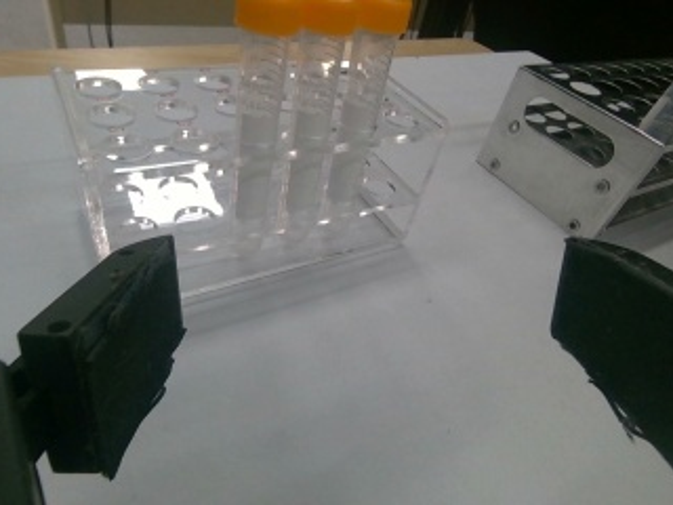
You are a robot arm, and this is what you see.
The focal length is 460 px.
the spot at (59, 384) vs the spot at (306, 411) farther = The spot at (306, 411)
camera range to the spot at (379, 306) = 0.217 m
the spot at (617, 352) z distance from camera = 0.085 m
